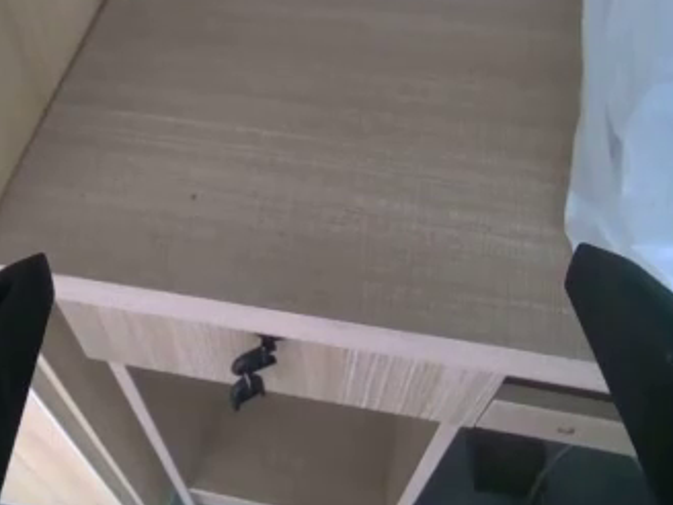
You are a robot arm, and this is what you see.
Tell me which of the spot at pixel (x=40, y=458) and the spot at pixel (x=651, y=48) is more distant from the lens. The spot at pixel (x=40, y=458).
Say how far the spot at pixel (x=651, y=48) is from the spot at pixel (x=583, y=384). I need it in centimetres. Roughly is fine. 18 centimetres.
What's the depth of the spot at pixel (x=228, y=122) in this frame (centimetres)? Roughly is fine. 45 centimetres.
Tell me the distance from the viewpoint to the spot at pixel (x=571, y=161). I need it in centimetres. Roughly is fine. 45 centimetres.
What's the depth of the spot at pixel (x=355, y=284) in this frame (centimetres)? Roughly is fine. 39 centimetres.
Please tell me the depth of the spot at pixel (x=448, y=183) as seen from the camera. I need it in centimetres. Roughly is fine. 43 centimetres.
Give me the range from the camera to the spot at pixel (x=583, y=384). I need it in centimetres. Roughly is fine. 39 centimetres.
